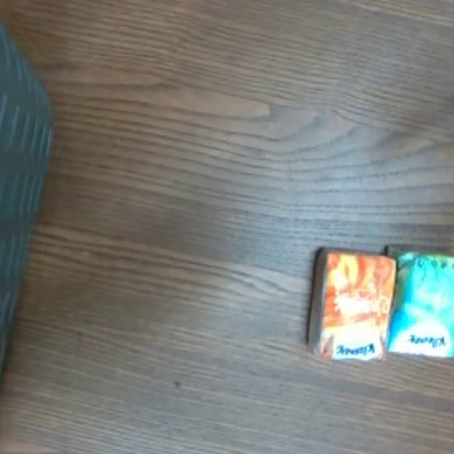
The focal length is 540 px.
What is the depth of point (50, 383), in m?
0.40
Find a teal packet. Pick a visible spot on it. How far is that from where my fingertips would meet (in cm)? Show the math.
Where the fingertips would meet: pixel (223, 383), depth ≈ 9.5 cm
Teal packet: pixel (430, 274), depth ≈ 37.7 cm
Ahead = object depth - fingertip depth = 37.7 - 9.5 = 28.2 cm
Right of the fingertips ≈ 14.3 cm
Down from the fingertips ≈ 2.4 cm
Total distance = sqrt(ahead^2 + right^2 + down^2) = sqrt(28.2^2 + 14.3^2 + 2.4^2) = 31.7 cm
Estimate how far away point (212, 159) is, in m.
0.41
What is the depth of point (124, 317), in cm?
40.0
